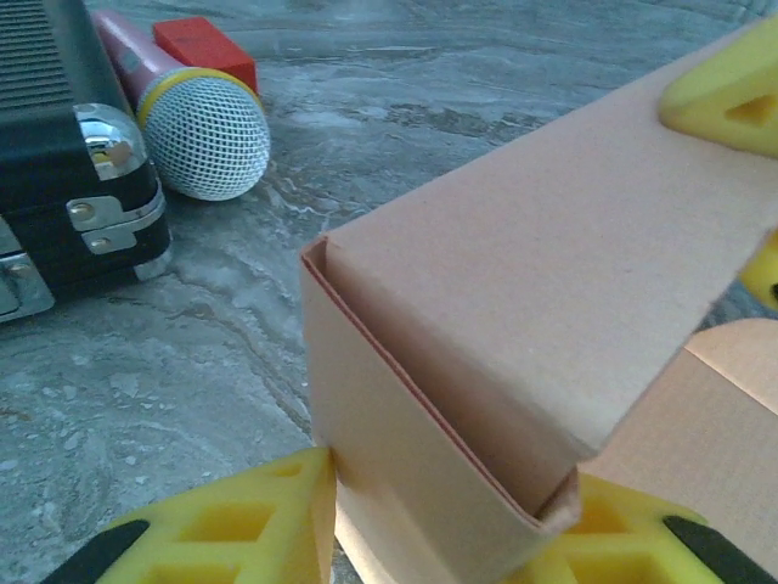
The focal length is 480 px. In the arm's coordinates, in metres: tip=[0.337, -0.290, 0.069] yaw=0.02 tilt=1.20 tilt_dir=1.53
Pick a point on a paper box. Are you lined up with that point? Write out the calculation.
Paper box: pixel (495, 315)
Going straight down, the gripper lands at: (401, 472)
Error right in the image: about 0.003 m
Error up in the image: about -0.001 m
Image right, in the arm's axes = (cos(yaw), sin(yaw)) = (cos(0.02), sin(0.02)) = (1.000, 0.020)
Image up, in the arm's axes = (-sin(yaw), cos(yaw)) = (-0.020, 1.000)
Move = error right * image right + error up * image up = 0.003 * (1.000, 0.020) + (-0.001) * (-0.020, 1.000) = (0.003, -0.001) m
Goal = tip + move = (0.337, -0.290) + (0.003, -0.001) = (0.340, -0.291) m
Distance to move = sqrt(0.003^2 + (-0.001)^2) = 0.003 m
Lined up (within 0.02 m)? 0.003 < 0.02, so yes
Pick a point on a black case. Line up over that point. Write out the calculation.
Black case: pixel (82, 200)
Going straight down, the gripper lands at: (401, 472)
Error right in the image: about -0.092 m
Error up in the image: about 0.072 m
Image right, in the arm's axes = (cos(yaw), sin(yaw)) = (cos(0.02), sin(0.02)) = (1.000, 0.020)
Image up, in the arm's axes = (-sin(yaw), cos(yaw)) = (-0.020, 1.000)
Move = error right * image right + error up * image up = -0.092 * (1.000, 0.020) + 0.072 * (-0.020, 1.000) = (-0.093, 0.070) m
Goal = tip + move = (0.337, -0.290) + (-0.093, 0.070) = (0.244, -0.220) m
Distance to move = sqrt((-0.093)^2 + 0.070^2) = 0.116 m
Lined up already (within 0.02 m)? 0.116 >= 0.02, so no
